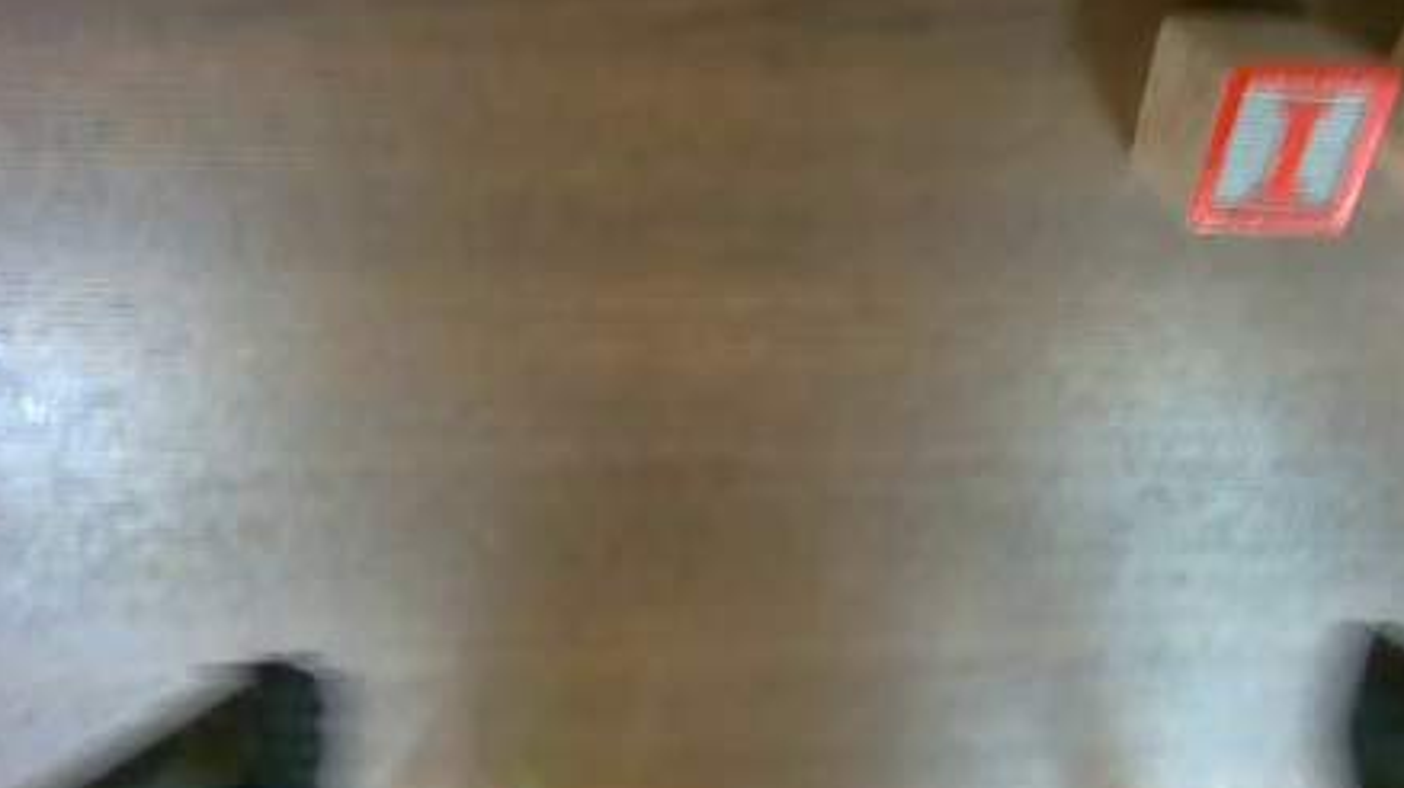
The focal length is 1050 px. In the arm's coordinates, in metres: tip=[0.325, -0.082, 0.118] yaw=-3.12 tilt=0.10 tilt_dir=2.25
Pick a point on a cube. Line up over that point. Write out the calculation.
Cube: at (1267, 97)
Where the gripper would land: (761, 176)
Offset right in the picture ≈ 0.083 m
Offset up in the picture ≈ 0.024 m
Picture right, in the arm's axes = (cos(yaw), sin(yaw)) = (cos(-3.12), sin(-3.12)) = (-1.000, -0.022)
Picture up, in the arm's axes = (-sin(yaw), cos(yaw)) = (0.022, -1.000)
Move = offset right × picture right + offset up × picture up = 0.083 × (-1.000, -0.022) + 0.024 × (0.022, -1.000) = (-0.082, -0.026) m
New position = tip + move = (0.325, -0.082) + (-0.082, -0.026) = (0.243, -0.108) m
Length of the move = √((-0.082)² + (-0.026)²) = 0.086 m
Lined up already (within 0.02 m)? 0.086 ≥ 0.02, so no
